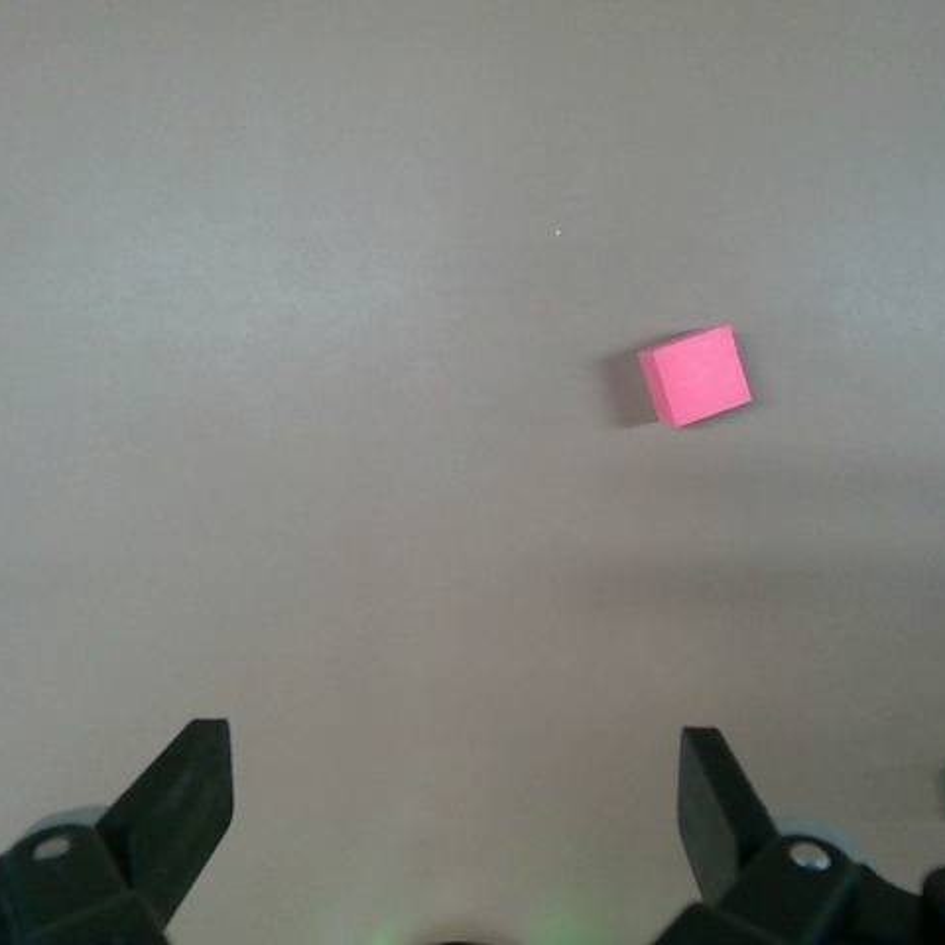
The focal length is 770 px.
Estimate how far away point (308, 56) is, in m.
0.58
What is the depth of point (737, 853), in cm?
11.5
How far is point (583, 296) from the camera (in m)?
0.61
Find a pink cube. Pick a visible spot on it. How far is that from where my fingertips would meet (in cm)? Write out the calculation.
Where the fingertips would meet: at (456, 769), depth ≈ 16.4 cm
Pink cube: at (697, 378), depth ≈ 56.5 cm
Forward = object depth - fingertip depth = 56.5 - 16.4 = 40.1 cm
Right of the fingertips ≈ 15.4 cm
Down from the fingertips ≈ -13.8 cm
Straight-line distance = √(forward² + right² + down²) = √(40.1² + 15.4² + (-13.8)²) = 45.1 cm
